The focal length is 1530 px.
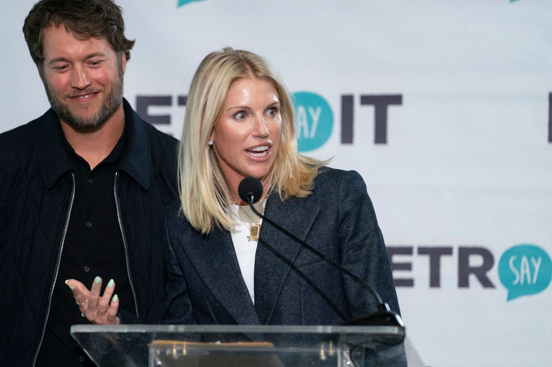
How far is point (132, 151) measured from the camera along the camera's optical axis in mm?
5588

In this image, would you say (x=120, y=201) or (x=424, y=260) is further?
(x=424, y=260)

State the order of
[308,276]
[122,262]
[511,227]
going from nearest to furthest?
[308,276] < [122,262] < [511,227]

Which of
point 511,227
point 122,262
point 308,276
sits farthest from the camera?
point 511,227

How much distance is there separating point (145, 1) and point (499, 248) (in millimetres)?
2047

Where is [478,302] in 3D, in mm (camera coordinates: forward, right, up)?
(7011, 926, -544)

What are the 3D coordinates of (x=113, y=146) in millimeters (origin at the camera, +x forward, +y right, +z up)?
(5700, -607, 140)

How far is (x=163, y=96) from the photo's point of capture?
7355 millimetres

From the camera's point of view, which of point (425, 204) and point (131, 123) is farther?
point (425, 204)

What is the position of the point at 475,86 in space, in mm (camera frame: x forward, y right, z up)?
(7089, 921, 447)

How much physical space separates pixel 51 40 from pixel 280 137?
0.99 metres

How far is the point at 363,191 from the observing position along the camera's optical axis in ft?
15.6

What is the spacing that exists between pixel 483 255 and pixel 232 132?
2521 mm

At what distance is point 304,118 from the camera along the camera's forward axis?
7.24 m

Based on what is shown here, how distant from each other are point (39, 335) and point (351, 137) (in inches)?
96.9

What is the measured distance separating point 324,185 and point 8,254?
1270 millimetres

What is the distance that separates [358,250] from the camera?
4533 millimetres

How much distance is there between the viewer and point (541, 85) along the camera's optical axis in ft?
23.0

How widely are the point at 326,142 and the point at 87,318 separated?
2.72 m

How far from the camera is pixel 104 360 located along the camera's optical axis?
345cm

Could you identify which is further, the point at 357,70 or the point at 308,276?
the point at 357,70

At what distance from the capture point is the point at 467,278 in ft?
23.0

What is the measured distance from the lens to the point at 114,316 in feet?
13.7
